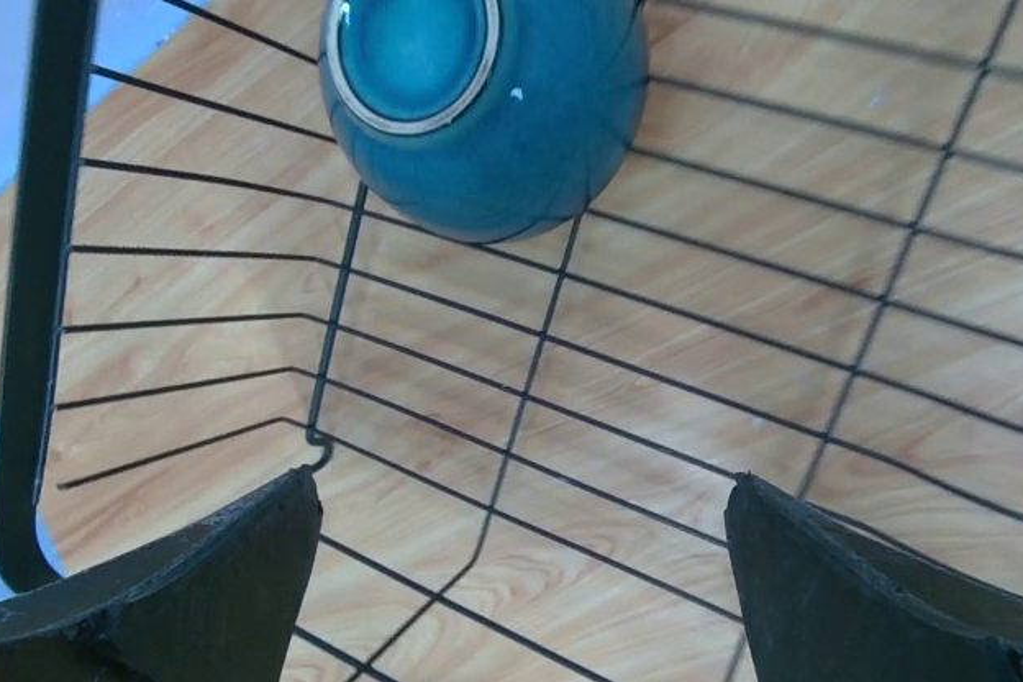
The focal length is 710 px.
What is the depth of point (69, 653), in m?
0.07
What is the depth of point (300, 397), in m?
0.36
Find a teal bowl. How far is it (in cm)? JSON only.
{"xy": [484, 90], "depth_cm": 21.4}
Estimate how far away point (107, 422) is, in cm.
41.2
